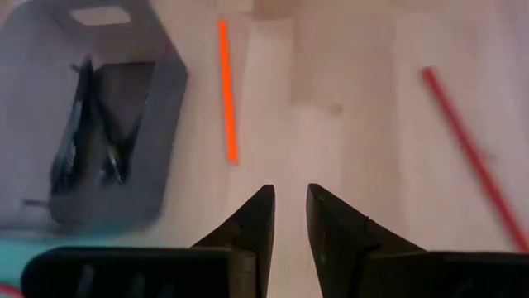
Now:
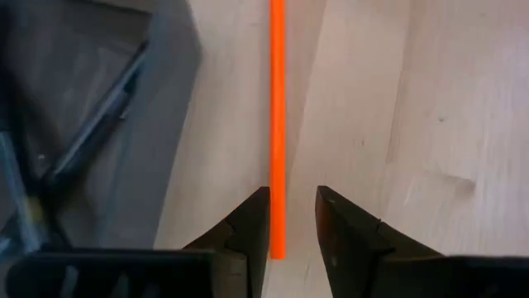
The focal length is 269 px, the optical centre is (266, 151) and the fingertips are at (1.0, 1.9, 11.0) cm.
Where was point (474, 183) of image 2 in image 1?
[341, 106]
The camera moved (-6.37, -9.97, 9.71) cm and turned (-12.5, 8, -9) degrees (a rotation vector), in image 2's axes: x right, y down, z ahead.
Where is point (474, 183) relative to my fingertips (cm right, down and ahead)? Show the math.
Match in image 1: (341, 106)
Lens distortion: small
Corrected for the turn = (341, 106) rotated by (12.5, -8, 9) degrees = (316, 55)
Parallax in x = 316 - 474 = -158 px
Pixels from centre = 316 - 266 = 50 px
Depth = (focal length * move right - pixels from centre * move ahead) / parallax = (269 * (-6.37) - 50 * 9.71) / (-158) = (-1713.53 - 485.5) / (-158) = -2199.03 / (-158) = 13.9 cm
Right of the camera ≈ 10.9 cm
Down from the camera ≈ 1.7 cm
Offset = (right, down, depth) - fingertips = (10.9, 1.7, 13.9) - (1.0, 1.9, 11.0) = (9.9, -0.2, 2.9) cm
Between the fingers? no
